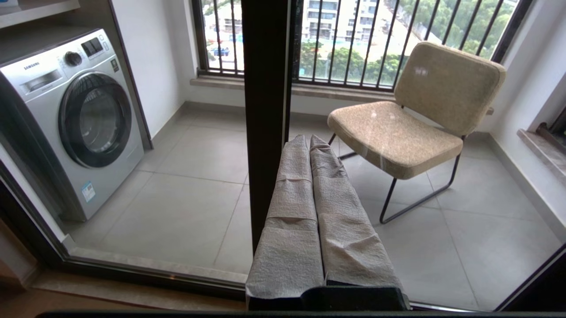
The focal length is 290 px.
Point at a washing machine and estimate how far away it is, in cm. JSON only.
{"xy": [59, 66], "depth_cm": 117.1}
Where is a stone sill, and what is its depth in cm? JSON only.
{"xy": [553, 158], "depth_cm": 157.8}
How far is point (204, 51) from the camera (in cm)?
217.3
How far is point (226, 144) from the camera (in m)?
1.991
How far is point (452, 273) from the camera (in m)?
1.333
